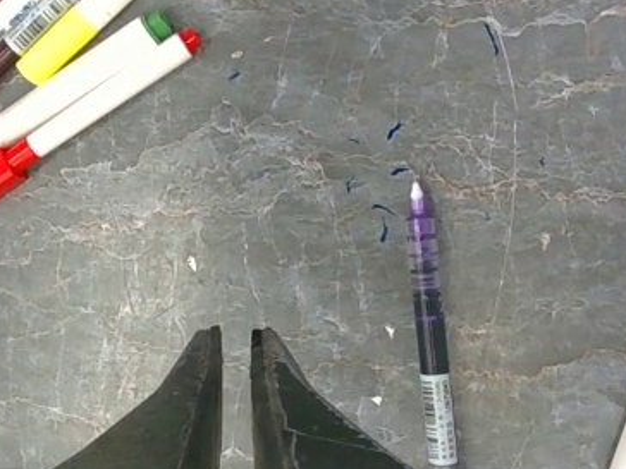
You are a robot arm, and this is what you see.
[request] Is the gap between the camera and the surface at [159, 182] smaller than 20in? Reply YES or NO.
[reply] YES
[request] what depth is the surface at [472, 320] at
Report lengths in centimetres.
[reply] 25.1cm
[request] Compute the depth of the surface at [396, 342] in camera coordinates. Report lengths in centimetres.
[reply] 25.4cm
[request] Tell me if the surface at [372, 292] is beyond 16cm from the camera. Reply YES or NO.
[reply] YES
